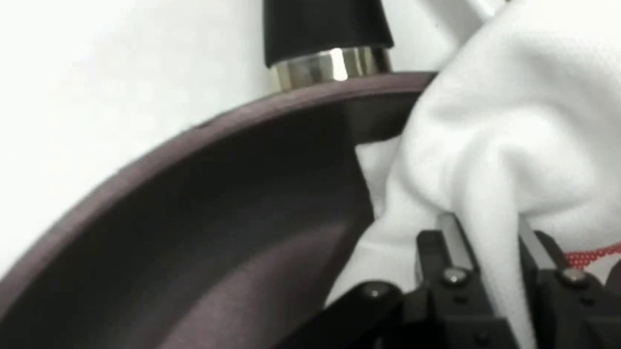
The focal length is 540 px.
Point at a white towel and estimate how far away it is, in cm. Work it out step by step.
Pixel: (554, 134)
Endpoints: (423, 94), (597, 249)
Apparent span = sqrt((597 - 423)^2 + (249 - 94)^2) = 233 px
True span ≈ 7.3 cm
Distance from the camera = focal length * true span / apparent span = 540 * 7.3 / 233 = 16.9 cm
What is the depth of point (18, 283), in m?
0.14
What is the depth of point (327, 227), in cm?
21.3
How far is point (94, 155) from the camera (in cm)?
20.2
